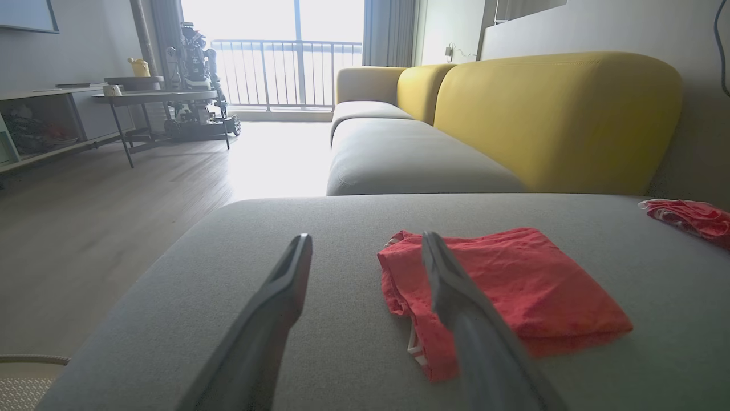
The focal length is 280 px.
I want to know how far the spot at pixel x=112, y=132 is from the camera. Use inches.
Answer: Maybe 80.4in.
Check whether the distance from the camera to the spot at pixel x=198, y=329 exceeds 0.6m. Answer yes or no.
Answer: No
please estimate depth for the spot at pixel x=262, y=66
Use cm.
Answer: Around 353.4cm.
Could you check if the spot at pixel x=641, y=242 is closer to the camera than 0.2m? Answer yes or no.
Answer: No
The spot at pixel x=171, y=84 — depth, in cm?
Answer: Close to 250.4cm.
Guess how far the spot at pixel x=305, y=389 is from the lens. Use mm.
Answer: It's roughly 221mm from the lens.
